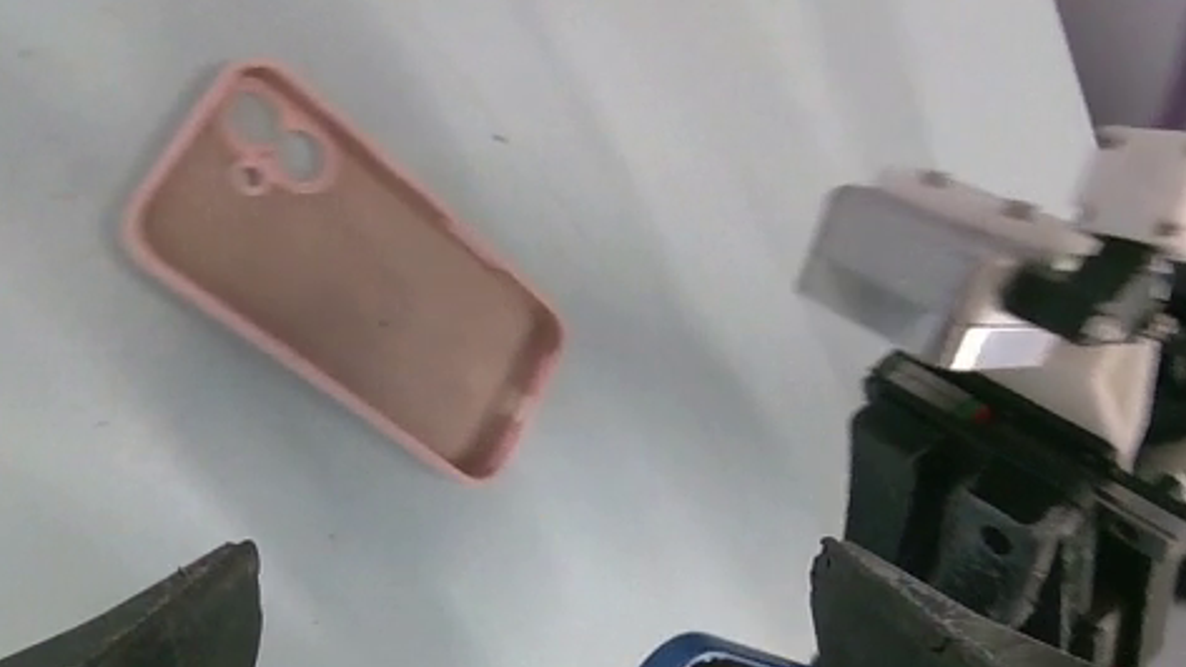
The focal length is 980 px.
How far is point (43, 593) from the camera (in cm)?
26.7
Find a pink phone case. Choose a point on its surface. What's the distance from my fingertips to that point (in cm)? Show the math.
Where the fingertips would meet: at (526, 554), depth ≈ 14.9 cm
Pink phone case: at (269, 219), depth ≈ 30.2 cm
Ahead = object depth − fingertip depth = 30.2 − 14.9 = 15.3 cm
Right of the fingertips ≈ -8.1 cm
Down from the fingertips ≈ -8.5 cm
Total distance = √(ahead² + right² + down²) = √(15.3² + (-8.1)² + (-8.5)²) = 19.3 cm
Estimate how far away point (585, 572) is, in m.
0.39
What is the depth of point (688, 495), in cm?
42.6
